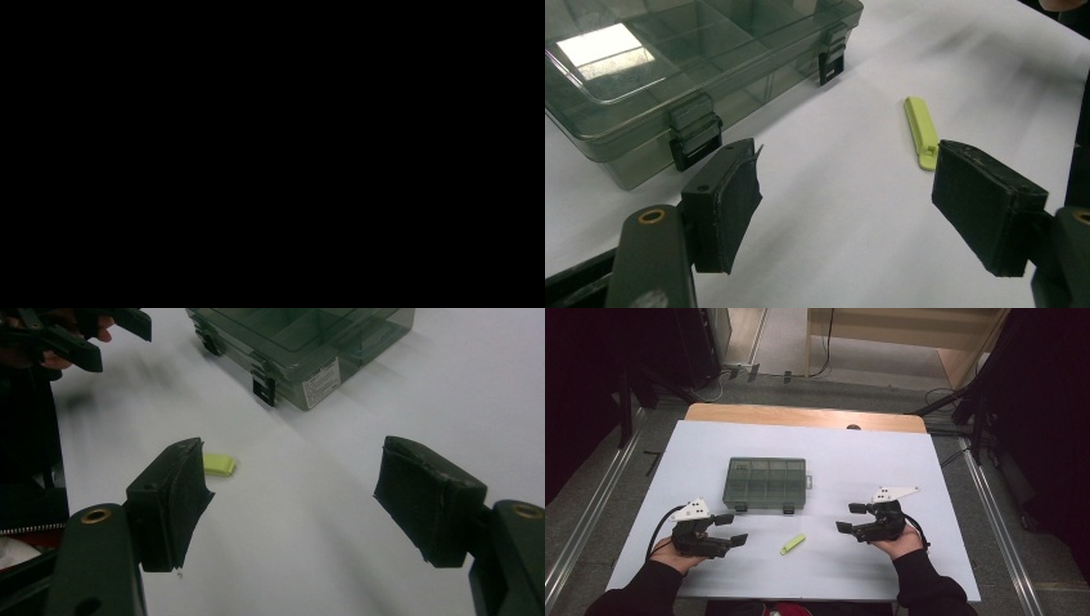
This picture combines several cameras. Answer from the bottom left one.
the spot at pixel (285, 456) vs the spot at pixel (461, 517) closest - The spot at pixel (461, 517)
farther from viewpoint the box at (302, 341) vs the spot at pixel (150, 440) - The spot at pixel (150, 440)
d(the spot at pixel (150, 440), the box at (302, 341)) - 6.4 inches
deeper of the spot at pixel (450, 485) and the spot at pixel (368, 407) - The spot at pixel (368, 407)
